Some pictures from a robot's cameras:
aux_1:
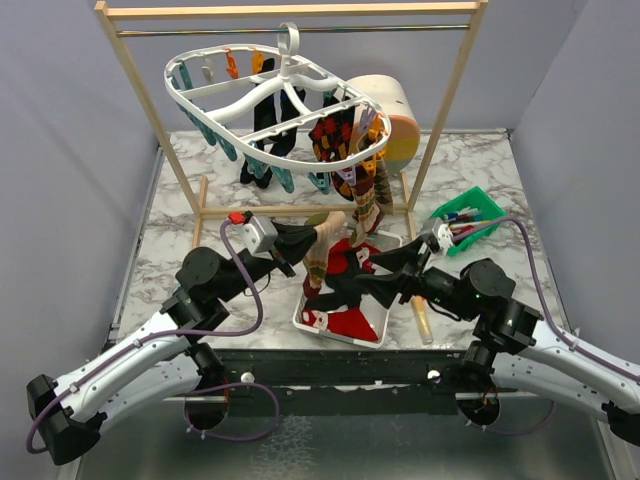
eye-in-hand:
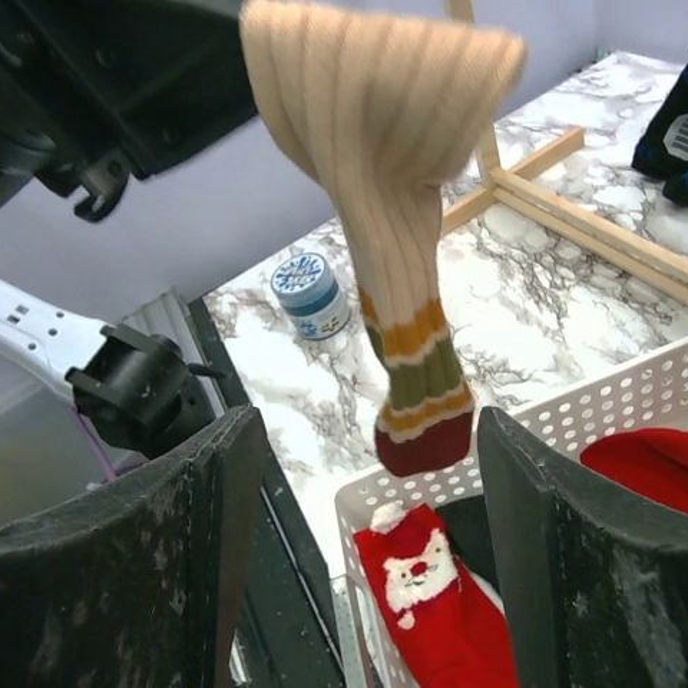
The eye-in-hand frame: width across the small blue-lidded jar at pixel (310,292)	6.0 cm
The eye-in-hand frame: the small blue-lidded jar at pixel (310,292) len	9.3 cm
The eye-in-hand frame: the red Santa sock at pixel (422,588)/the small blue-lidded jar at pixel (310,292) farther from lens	The small blue-lidded jar
